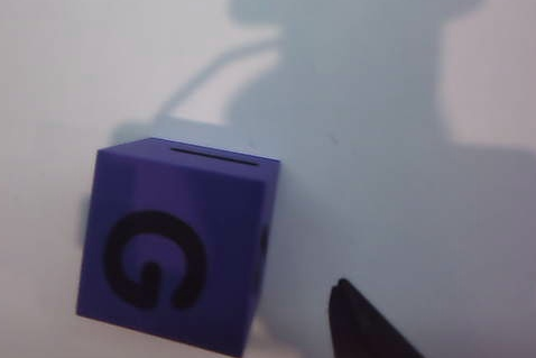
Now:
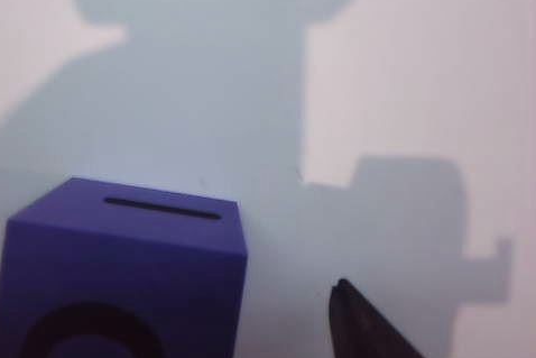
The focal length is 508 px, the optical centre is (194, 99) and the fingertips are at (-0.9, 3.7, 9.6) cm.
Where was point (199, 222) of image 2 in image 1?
[239, 166]
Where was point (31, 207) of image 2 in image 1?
[116, 146]
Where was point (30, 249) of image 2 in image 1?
[113, 172]
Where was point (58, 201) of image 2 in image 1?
[135, 146]
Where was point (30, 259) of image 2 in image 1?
[112, 179]
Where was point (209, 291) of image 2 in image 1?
[237, 209]
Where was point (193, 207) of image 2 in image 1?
[239, 158]
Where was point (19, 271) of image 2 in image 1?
[105, 186]
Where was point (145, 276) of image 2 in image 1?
[191, 194]
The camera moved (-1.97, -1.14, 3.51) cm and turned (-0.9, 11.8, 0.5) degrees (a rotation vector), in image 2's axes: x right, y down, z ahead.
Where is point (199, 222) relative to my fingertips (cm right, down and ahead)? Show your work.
Match in image 1: (239, 166)
Lens distortion: small
With the camera's turn undone = (239, 166) rotated by (0.9, -11.8, -0.5) degrees = (135, 158)
Disparity in x = 135 - 199 = -64 px
Pixels from centre = 135 - 194 = -59 px
Depth = (focal length * move right - pixels from centre * move ahead) / disparity = (508 * (-1.97) - (-59) * 3.51) / (-64) = (-1000.76 - (-207.09)) / (-64) = -793.67 / (-64) = 12.4 cm
Right of the camera = (x - centre x) * depth / focal length = (199 - 194) * 12.4 / 508 = 0.1 cm
Down from the camera = (y - centre y) * depth / focal length = (222 - 99) * 12.4 / 508 = 3.0 cm
From the fingertips = (right, down, depth) - fingertips = (0.1, 3.0, 12.4) - (-0.9, 3.7, 9.6) = (1.0, -0.7, 2.8) cm
If I closed now, would that point be between the fingertips? no
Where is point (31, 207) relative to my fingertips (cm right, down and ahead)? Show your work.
Match in image 1: (116, 146)
Lens distortion: small
With the camera's turn undone = (116, 146) rotated by (0.9, -11.8, -0.5) degrees = (4, 141)
Disparity in y = 141 - 207 = -66 px
Pixels from centre = 141 - 99 = 42 px
Depth = (focal length * move down - pixels from centre * move ahead) / disparity = (508 * (-1.14) - 42 * 3.51) / (-66) = (-579.12 - 147.42) / (-66) = -726.54 / (-66) = 11.0 cm
Right of the camera = (x - centre x) * depth / focal length = (31 - 194) * 11.0 / 508 = -3.5 cm
Down from the camera = (y - centre y) * depth / focal length = (207 - 99) * 11.0 / 508 = 2.3 cm
From the fingertips = (right, down, depth) - fingertips = (-3.5, 2.3, 11.0) - (-0.9, 3.7, 9.6) = (-2.6, -1.4, 1.4) cm
If I closed now, would that point be between the fingertips? no
